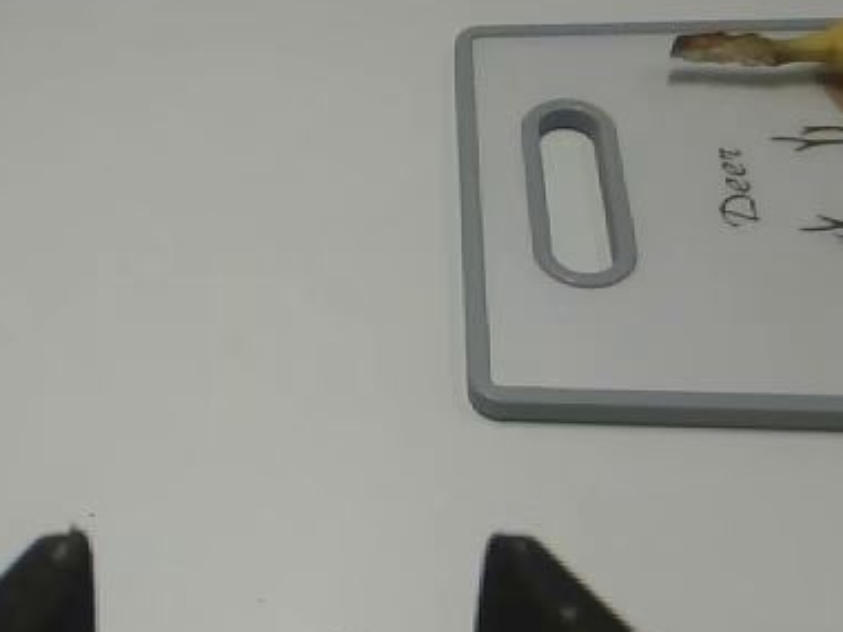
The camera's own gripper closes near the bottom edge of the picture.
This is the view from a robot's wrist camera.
The deer-printed cutting board near (x=702, y=340) is positioned to the gripper's right.
Along the gripper's pointing direction, the deer-printed cutting board near (x=702, y=340) lies ahead of the fingertips by 27.8 cm.
